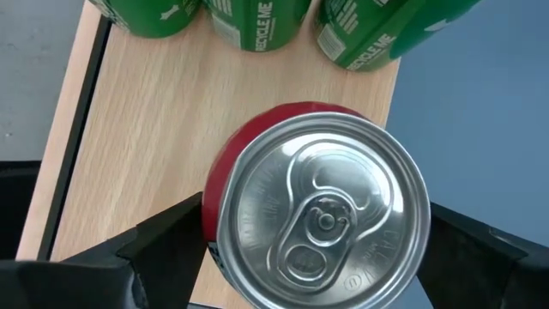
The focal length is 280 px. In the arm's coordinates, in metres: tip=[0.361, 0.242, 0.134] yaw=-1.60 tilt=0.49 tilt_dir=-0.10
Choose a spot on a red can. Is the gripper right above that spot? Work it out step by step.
Red can: at (316, 218)
Spot straight below the gripper: (302, 206)
Gap right in the image ≈ 0.000 m
Gap up in the image ≈ -0.002 m
Image right, in the arm's axes = (cos(yaw), sin(yaw)) = (cos(-1.60), sin(-1.60)) = (-0.029, -1.000)
Image up, in the arm's axes = (-sin(yaw), cos(yaw)) = (1.000, -0.029)
Move = gap right × image right + gap up × image up = 0.000 × (-0.029, -1.000) + (-0.002) × (1.000, -0.029) = (-0.002, 0.000) m
Goal = tip + move = (0.361, 0.242) + (-0.002, 0.000) = (0.359, 0.242) m
Distance to move = √((-0.002)² + 0.000²) = 0.002 m
Lined up (within 0.02 m)? 0.002 < 0.02, so yes
